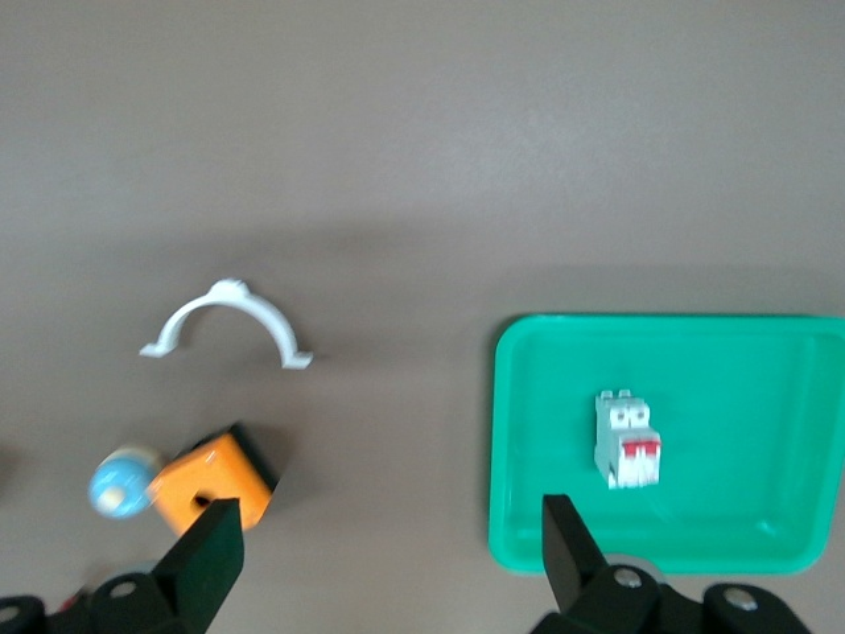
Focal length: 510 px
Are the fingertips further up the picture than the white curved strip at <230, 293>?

No.

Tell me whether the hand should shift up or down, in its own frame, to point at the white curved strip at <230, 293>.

To aim directly at the white curved strip at <230, 293>, the end effector must shift, in its own frame, up.

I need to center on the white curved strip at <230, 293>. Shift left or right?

The side of the gripper that the white curved strip at <230, 293> is on is the left.

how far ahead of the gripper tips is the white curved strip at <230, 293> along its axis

Along the tool axis, the white curved strip at <230, 293> sits beyond the tool tip by 29.9 centimetres.

